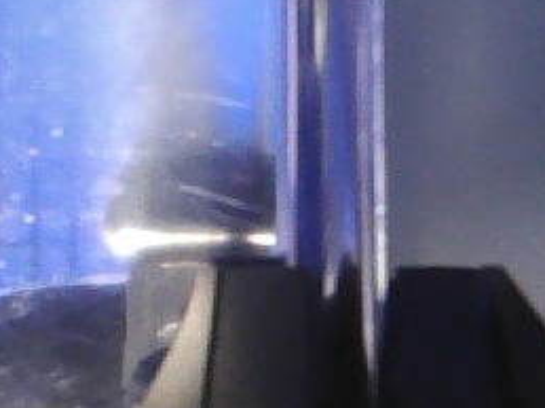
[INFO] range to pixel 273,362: 9.7 cm
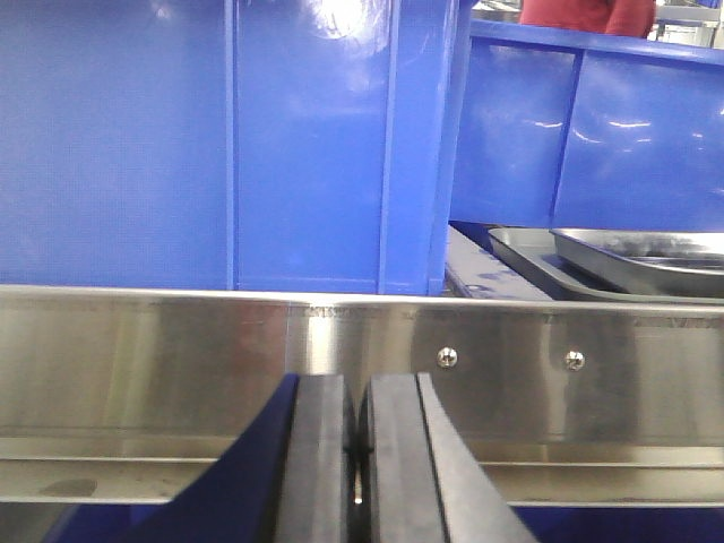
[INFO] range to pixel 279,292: 25.3 cm
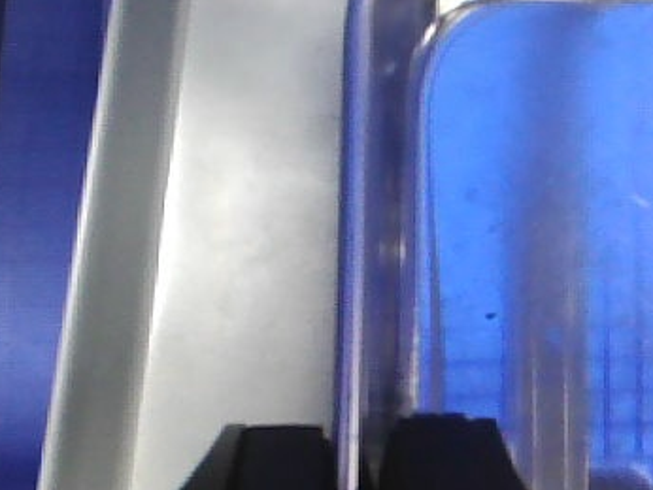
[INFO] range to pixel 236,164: 16.3 cm
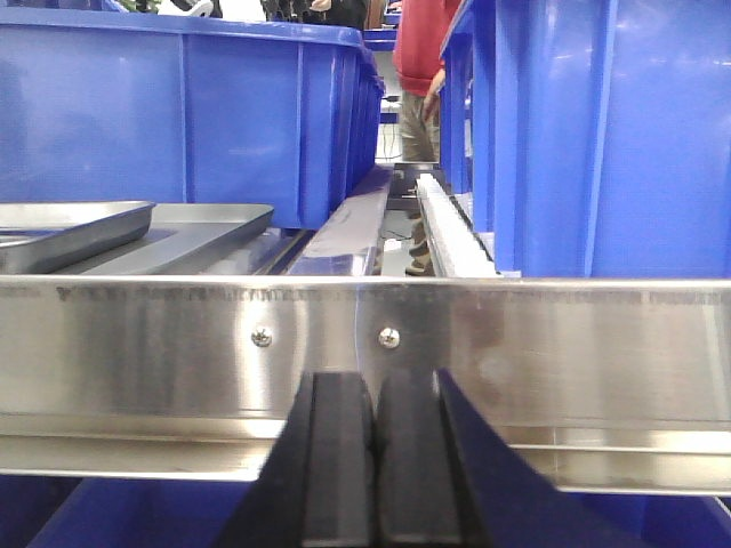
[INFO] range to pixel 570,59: 25.1 cm
